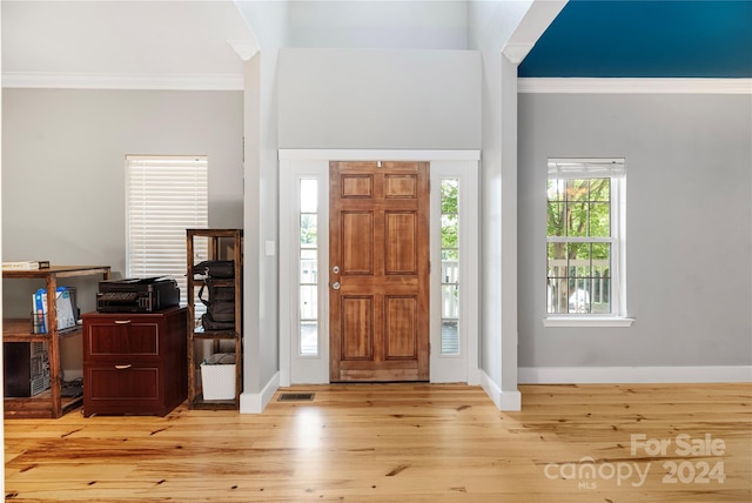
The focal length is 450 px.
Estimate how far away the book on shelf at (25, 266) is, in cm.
348.0
